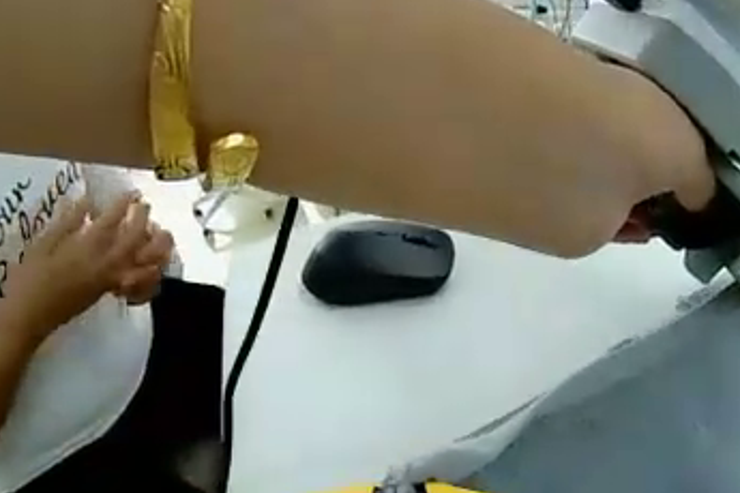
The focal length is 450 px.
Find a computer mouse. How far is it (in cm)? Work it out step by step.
Location: (378, 260)
Endpoints: (305, 262), (453, 262)
Span in pixels = 453 − 305 = 148 px
Actual span ≈ 9.5 cm
Distance = focal length × actual span / span in pixels = 450 × 9.5 / 148 = 28.9 cm
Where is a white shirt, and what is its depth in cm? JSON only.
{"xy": [89, 393], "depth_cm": 40.7}
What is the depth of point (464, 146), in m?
0.089
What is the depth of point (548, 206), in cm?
10.8
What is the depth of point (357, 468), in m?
0.196
